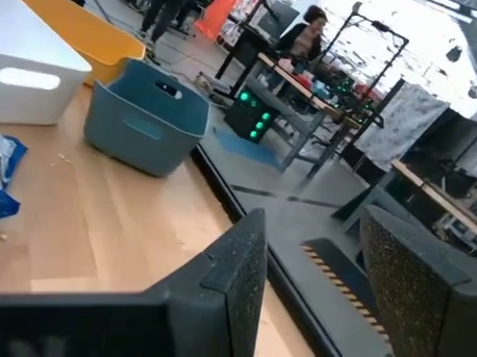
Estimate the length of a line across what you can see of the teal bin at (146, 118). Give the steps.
Real size ≈ 13.0 cm
Opposite edges: (94, 86), (193, 148)
Size in the image = sqrt((193 - 94)^2 + (148 - 86)^2) = 117 px
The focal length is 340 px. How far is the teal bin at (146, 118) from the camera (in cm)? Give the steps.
Distance = focal length * real size / size in the image = 340 * 13.0 / 117 = 37.8 cm
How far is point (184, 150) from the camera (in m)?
0.422
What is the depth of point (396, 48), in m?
3.249
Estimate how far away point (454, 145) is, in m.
2.518
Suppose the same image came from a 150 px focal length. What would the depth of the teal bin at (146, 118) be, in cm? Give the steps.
Distance = focal length * real size / size in the image = 150 * 13.0 / 117 = 16.7 cm
